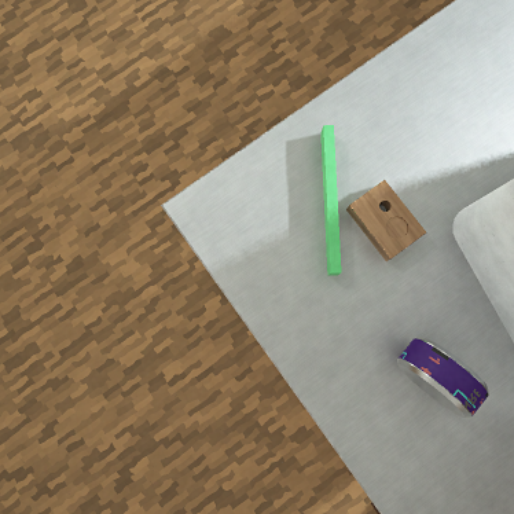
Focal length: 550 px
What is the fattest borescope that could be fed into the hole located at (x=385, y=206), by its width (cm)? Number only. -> 1.2
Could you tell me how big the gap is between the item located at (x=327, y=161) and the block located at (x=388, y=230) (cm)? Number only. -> 1.2
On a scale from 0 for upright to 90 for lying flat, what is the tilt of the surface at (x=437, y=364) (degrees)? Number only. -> 61
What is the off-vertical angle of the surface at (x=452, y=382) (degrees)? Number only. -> 88
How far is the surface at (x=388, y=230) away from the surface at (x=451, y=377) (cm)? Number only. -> 16.6
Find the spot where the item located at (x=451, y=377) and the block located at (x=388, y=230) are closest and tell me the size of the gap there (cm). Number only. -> 8.5
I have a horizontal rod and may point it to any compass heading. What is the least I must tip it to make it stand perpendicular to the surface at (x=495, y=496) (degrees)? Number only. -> 90
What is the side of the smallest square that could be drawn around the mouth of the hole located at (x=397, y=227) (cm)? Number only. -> 2.4
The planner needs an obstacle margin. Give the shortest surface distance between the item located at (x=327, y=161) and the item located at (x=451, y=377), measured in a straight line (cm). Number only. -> 9.7
